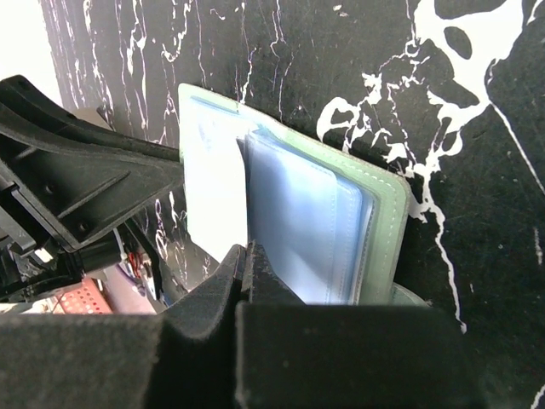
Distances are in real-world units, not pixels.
<question>Please determine how far apart the spot at pixel (337, 68) and the spot at pixel (234, 62) are.</question>
<answer>My estimate is 6.5 cm.</answer>
<question>What's the z-distance of the spot at pixel (457, 243) from the camera?</question>
<answer>I'd say 11.0 cm.</answer>
<question>Is the spot at pixel (324, 91) further back in the scene than the spot at pixel (517, 203)?</question>
<answer>yes</answer>
<question>Which is closer to where the photo was taken from, the spot at pixel (234, 62) or the spot at pixel (307, 72)?</question>
<answer>the spot at pixel (307, 72)</answer>
<question>closer one? the spot at pixel (337, 68) / the spot at pixel (209, 99)</question>
<answer>It looks like the spot at pixel (337, 68) is nearer.</answer>
